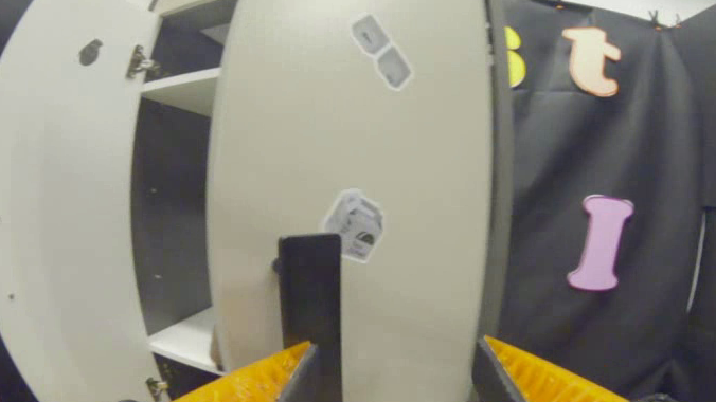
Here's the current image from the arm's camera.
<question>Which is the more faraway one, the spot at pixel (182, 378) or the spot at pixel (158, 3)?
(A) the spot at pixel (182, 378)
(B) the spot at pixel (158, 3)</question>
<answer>A</answer>
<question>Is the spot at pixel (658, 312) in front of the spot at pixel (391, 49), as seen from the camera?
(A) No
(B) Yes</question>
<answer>A</answer>
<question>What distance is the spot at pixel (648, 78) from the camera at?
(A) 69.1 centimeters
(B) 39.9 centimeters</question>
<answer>A</answer>
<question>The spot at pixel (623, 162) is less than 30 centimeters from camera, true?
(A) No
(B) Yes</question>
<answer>A</answer>
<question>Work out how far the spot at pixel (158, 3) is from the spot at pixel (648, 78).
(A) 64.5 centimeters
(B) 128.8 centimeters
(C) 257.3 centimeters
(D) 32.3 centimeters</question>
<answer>B</answer>
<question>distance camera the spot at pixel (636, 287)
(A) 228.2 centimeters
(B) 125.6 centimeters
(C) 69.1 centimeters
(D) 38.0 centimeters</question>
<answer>C</answer>
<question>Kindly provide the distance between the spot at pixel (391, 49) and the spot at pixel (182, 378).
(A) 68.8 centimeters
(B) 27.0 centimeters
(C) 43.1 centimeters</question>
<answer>A</answer>
